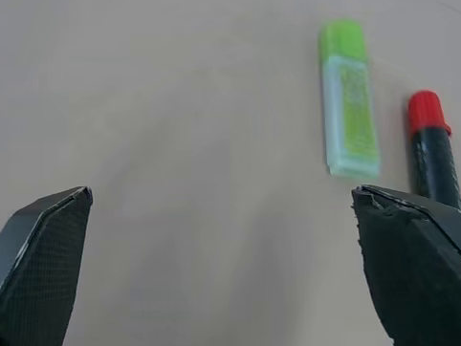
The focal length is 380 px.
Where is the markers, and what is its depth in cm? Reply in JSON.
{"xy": [348, 100], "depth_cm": 21.7}
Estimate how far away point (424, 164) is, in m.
0.200
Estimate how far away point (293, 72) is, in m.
0.232
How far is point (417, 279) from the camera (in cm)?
6.9
